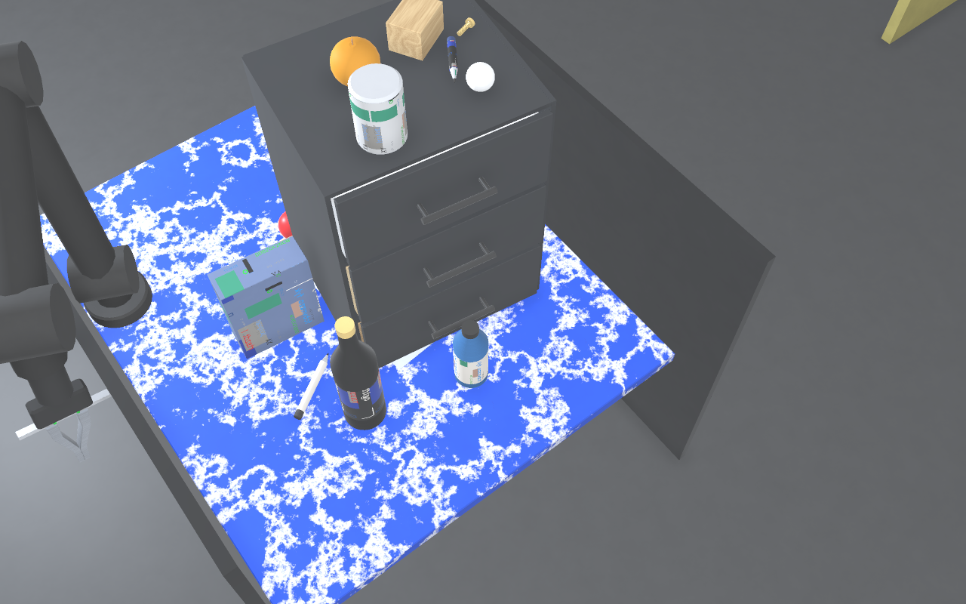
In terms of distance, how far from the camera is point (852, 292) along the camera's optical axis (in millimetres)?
2726

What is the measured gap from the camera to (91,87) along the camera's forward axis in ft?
10.37

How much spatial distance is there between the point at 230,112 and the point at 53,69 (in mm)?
666

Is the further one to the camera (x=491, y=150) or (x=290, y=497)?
(x=290, y=497)

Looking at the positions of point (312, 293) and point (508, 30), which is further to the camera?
point (508, 30)

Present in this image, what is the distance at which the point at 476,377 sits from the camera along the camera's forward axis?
5.529 ft

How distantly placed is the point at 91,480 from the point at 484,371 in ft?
4.24

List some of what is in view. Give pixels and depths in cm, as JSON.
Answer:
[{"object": "marker", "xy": [311, 388], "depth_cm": 169.9}]

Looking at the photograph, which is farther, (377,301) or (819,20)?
(819,20)

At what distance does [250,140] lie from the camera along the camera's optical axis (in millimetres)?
2036

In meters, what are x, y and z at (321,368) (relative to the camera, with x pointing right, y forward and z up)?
(-0.296, 1.721, -0.122)

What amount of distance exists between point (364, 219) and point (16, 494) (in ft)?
5.17

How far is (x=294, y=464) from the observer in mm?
1636

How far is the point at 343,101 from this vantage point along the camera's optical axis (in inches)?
54.90

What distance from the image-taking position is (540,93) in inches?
55.23

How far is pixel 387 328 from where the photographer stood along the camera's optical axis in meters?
1.63

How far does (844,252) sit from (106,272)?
6.824ft

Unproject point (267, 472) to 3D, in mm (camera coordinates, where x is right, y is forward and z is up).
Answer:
(-373, 1628, -295)
